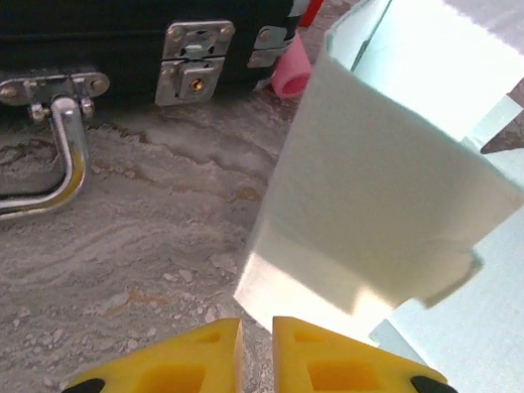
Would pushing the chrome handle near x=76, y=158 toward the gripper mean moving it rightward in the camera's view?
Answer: yes
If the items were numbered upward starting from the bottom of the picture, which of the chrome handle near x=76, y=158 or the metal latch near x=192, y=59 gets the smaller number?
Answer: the chrome handle
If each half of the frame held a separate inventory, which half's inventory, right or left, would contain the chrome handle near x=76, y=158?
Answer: left
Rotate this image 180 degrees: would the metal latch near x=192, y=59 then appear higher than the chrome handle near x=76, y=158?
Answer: no
